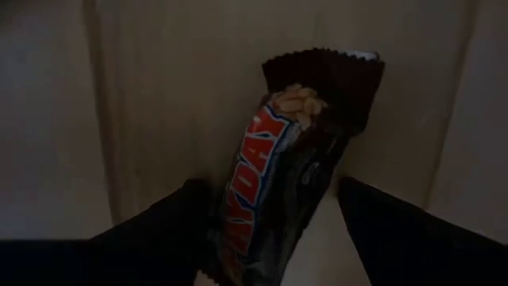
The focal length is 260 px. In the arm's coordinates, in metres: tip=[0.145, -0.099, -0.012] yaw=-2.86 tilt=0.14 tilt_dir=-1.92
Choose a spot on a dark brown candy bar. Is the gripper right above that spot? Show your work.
Dark brown candy bar: pixel (290, 151)
Where the gripper would land: (279, 190)
Gap right in the image ≈ -0.001 m
Gap up in the image ≈ 0.023 m
Image right, in the arm's axes = (cos(yaw), sin(yaw)) = (cos(-2.86), sin(-2.86)) = (-0.961, -0.278)
Image up, in the arm's axes = (-sin(yaw), cos(yaw)) = (0.278, -0.961)
Move = gap right × image right + gap up × image up = -0.001 × (-0.961, -0.278) + 0.023 × (0.278, -0.961) = (0.007, -0.022) m
New position = tip + move = (0.145, -0.099) + (0.007, -0.022) = (0.152, -0.121) m
Distance to move = √(0.007² + (-0.022)²) = 0.023 m
Lined up (within 0.02 m)? 0.023 ≥ 0.02, so no
